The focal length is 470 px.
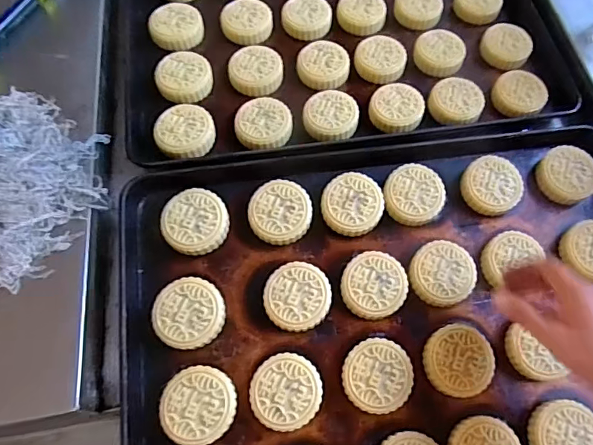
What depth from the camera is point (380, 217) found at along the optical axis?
53.9 centimetres

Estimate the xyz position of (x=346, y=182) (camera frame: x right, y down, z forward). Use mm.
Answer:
(60, -47, 546)

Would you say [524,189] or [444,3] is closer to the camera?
[524,189]

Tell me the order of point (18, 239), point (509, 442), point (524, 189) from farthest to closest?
1. point (524, 189)
2. point (18, 239)
3. point (509, 442)

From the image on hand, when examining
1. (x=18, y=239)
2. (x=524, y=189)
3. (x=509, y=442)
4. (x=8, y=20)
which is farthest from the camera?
(x=8, y=20)

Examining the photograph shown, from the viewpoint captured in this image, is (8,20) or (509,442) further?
(8,20)

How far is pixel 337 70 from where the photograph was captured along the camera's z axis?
2.100 feet

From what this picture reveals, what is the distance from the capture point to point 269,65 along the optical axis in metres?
0.638

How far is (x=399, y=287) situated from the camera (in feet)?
1.661

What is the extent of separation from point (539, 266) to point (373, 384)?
19.8cm

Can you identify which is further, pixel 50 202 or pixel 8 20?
pixel 8 20

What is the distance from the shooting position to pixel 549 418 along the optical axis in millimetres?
463

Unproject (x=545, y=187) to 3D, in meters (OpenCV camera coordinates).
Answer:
(0.310, -0.043, 0.557)

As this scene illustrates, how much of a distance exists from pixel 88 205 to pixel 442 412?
0.439 m

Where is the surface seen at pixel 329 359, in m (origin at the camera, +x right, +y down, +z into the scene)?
(0.037, 0.145, 0.503)

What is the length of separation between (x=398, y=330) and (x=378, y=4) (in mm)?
477

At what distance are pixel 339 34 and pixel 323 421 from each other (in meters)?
0.530

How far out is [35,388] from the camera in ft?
1.799

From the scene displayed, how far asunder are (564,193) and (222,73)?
477 mm

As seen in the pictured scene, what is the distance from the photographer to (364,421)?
19.05 inches

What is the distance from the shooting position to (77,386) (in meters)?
0.456

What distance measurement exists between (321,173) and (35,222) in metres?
0.307

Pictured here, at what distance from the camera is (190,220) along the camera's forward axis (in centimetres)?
53.2
